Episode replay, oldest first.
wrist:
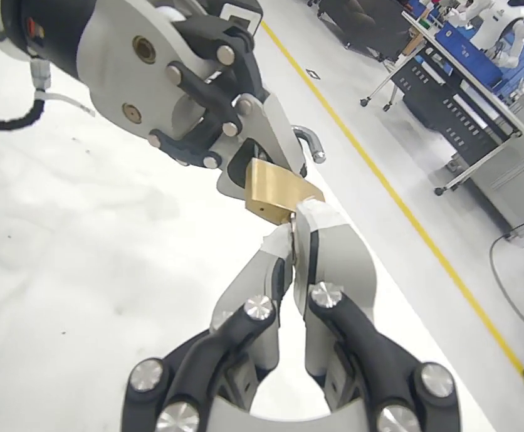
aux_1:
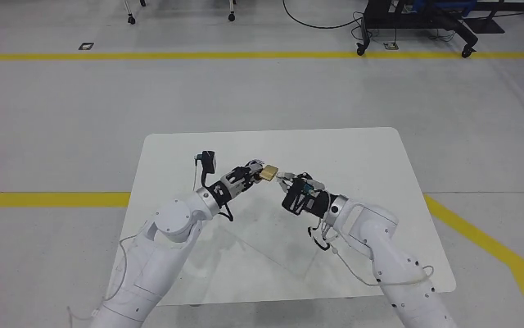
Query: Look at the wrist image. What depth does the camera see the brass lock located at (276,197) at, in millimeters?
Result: 151 mm.
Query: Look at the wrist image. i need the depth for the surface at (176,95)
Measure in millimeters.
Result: 147 mm.
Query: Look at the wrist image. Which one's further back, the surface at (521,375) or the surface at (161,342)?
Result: The surface at (521,375).
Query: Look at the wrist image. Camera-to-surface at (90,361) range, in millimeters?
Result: 248 mm.
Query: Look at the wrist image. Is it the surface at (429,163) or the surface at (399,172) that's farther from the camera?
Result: The surface at (429,163).
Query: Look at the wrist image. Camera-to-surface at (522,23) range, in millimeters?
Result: 2308 mm.
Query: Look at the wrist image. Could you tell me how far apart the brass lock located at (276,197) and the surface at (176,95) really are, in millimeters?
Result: 69 mm.
